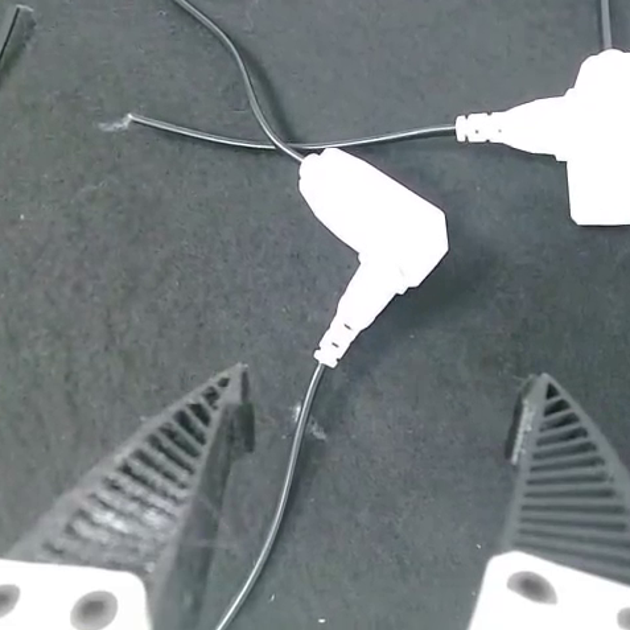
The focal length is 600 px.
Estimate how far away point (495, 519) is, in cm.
18.5
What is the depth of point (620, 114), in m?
0.178
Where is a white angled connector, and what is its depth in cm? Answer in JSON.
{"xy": [600, 128], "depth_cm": 18.2}
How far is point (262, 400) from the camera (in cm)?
21.0
